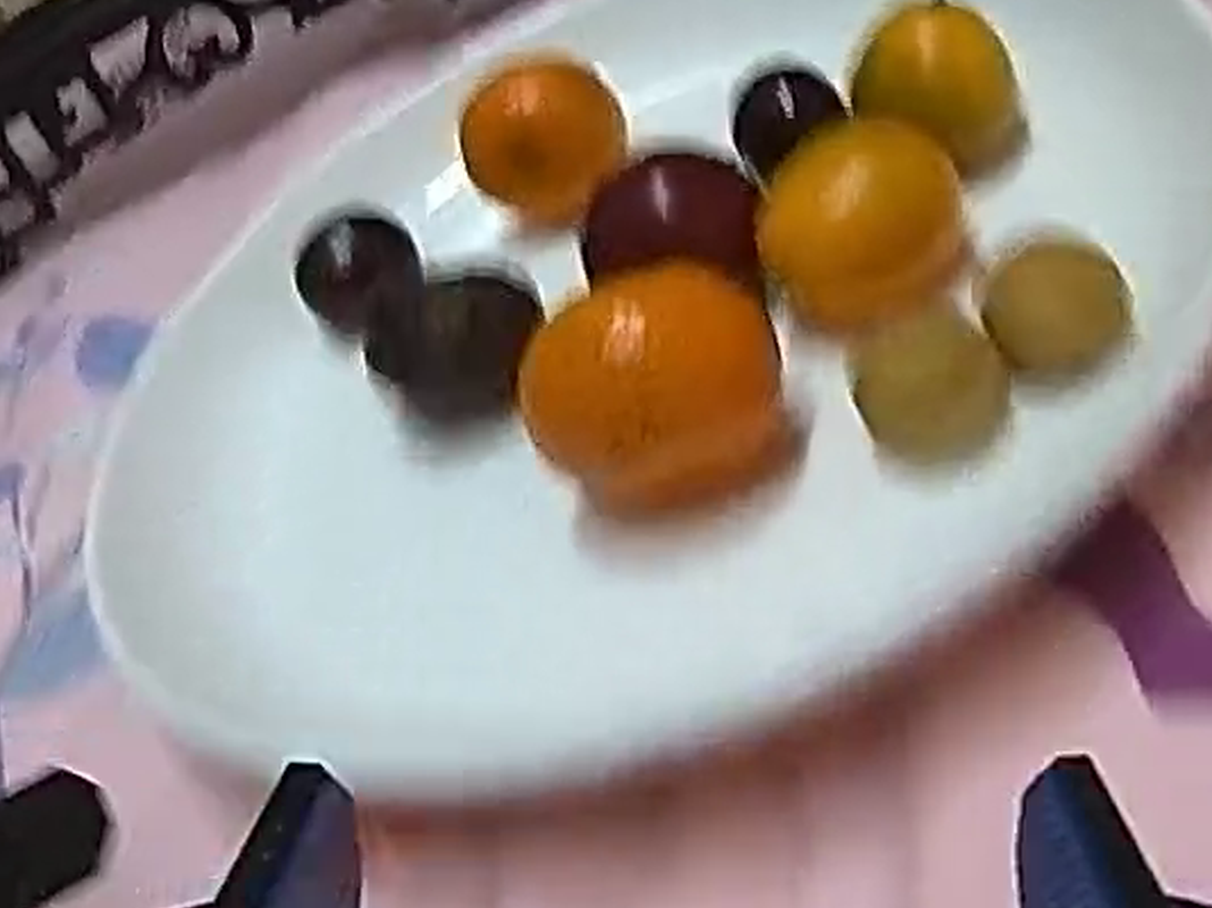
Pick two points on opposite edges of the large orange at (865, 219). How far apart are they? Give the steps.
Real size ≈ 4.0 cm
Opposite edges: (765, 269), (956, 174)
Size in pixels = √((956 − 765)² + (269 − 174)²) = 213 px
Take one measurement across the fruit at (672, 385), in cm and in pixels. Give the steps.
Real size ≈ 4.6 cm
Opposite edges: (521, 413), (782, 365)
Size in pixels = √((782 − 521)² + (413 − 365)²) = 265 px
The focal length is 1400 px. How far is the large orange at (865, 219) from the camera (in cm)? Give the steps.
Depth = focal length × real size ÷ size in pixels = 1400 × 4.0 ÷ 213 = 26.3 cm
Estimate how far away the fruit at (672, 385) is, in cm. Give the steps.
Depth = focal length × real size ÷ size in pixels = 1400 × 4.6 ÷ 265 = 24.3 cm
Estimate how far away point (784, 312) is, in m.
0.285
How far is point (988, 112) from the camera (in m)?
0.279
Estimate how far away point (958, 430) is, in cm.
22.8
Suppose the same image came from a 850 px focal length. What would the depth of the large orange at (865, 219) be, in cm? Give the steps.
Depth = focal length × real size ÷ size in pixels = 850 × 4.0 ÷ 213 = 16.0 cm
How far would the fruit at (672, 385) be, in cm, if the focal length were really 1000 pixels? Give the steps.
Depth = focal length × real size ÷ size in pixels = 1000 × 4.6 ÷ 265 = 17.4 cm
